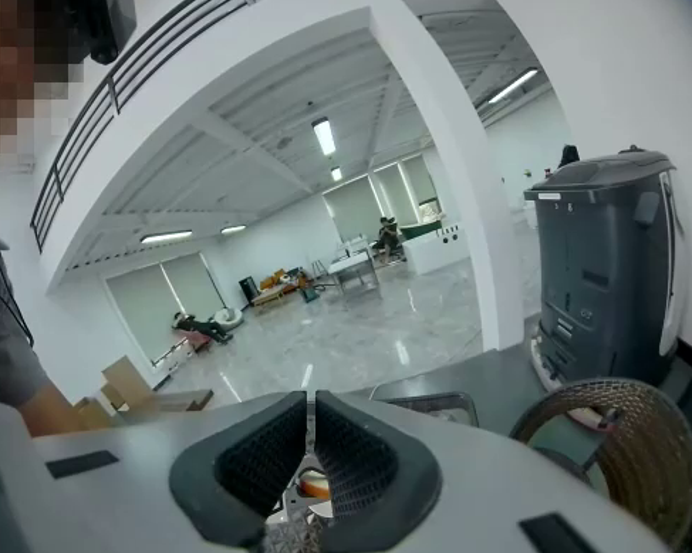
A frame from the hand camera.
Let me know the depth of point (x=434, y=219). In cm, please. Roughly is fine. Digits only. 656
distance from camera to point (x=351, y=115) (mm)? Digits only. 2798
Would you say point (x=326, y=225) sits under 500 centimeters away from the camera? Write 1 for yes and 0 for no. 0
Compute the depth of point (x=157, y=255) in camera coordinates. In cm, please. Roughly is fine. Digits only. 410
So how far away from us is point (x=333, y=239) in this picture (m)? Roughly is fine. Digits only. 6.35
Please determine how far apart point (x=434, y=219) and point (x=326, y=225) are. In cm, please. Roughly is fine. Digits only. 335
